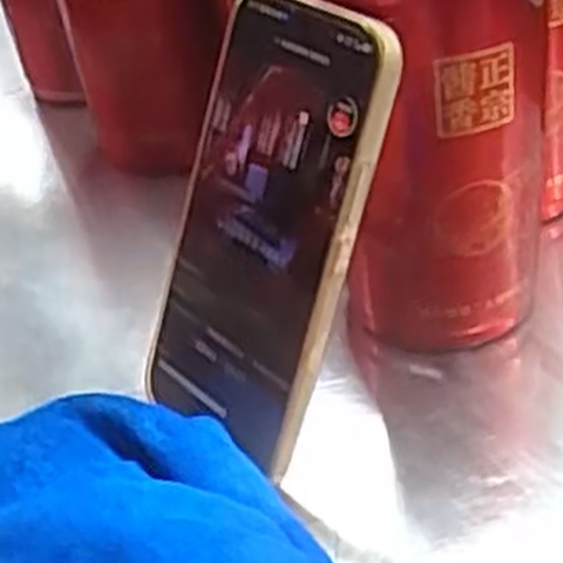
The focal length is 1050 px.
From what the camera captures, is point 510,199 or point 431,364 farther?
point 431,364

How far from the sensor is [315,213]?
33.1 cm

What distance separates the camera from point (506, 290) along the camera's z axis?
0.390 meters

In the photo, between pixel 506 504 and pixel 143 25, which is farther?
pixel 143 25

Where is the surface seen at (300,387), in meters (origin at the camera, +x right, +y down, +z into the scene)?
(0.006, 0.034, 0.344)

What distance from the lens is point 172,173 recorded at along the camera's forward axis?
0.550 meters

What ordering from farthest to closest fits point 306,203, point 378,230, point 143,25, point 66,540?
point 143,25 → point 378,230 → point 306,203 → point 66,540

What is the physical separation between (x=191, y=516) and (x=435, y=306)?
0.132 m

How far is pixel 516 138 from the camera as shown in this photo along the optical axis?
354 millimetres

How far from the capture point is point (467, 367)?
39.9cm

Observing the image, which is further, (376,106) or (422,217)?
(422,217)

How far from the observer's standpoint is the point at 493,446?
36.0cm

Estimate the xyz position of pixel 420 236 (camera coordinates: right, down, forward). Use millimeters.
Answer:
(49, -16, 370)

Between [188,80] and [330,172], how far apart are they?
0.686 feet

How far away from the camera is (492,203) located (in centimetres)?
36.3

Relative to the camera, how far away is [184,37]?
51.2cm

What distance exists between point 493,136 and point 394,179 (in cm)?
3.9

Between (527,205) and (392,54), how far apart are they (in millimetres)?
95

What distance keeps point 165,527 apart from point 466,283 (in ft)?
0.477

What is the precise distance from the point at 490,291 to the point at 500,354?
0.104ft

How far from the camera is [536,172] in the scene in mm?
367

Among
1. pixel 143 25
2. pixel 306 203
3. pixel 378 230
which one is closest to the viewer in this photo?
pixel 306 203

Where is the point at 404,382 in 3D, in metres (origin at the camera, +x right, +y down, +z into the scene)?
(0.047, 0.038, 0.400)
